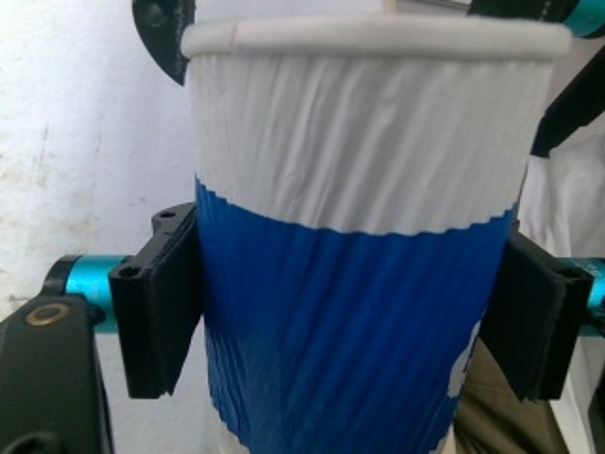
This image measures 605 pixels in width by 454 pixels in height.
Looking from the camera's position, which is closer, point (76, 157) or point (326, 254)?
point (326, 254)

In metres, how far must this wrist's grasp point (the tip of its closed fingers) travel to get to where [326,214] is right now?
0.062

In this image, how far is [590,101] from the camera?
15.55 inches

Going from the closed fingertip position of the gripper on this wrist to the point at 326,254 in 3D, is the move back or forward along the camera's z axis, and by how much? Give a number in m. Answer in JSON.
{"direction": "back", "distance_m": 0.059}

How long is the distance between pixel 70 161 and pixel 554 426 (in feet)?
0.950

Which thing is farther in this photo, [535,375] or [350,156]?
[535,375]

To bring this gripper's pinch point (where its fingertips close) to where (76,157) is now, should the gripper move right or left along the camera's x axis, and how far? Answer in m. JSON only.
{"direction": "left", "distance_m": 0.107}

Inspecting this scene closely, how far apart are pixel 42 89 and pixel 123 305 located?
0.538ft

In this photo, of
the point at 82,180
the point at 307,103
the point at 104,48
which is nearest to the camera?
the point at 307,103

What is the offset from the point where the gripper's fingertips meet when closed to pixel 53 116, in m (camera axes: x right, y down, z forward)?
(-0.120, -0.057, 0.069)

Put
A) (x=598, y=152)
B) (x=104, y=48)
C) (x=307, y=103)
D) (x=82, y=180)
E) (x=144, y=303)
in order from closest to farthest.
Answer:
(x=307, y=103)
(x=144, y=303)
(x=82, y=180)
(x=104, y=48)
(x=598, y=152)

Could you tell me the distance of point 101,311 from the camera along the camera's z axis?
7.6 cm

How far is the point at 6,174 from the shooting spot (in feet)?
0.560

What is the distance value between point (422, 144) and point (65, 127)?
183 mm

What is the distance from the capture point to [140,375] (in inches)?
2.94

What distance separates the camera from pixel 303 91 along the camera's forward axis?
0.047 m

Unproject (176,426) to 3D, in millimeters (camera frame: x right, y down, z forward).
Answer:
(-47, 75, 152)

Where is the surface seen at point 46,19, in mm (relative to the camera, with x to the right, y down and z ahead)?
(-126, -102, 197)

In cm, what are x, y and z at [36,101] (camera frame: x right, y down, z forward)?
(-12.1, -5.7, 18.3)

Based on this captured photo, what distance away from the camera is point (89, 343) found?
0.196 feet

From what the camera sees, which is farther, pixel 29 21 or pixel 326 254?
pixel 29 21

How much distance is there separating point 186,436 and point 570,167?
0.318 m

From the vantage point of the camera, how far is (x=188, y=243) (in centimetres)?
8.6

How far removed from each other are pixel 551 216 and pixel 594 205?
2.7cm

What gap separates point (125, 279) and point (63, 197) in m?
0.126

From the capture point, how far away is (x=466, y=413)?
0.890 feet

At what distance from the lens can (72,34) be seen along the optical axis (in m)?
0.197
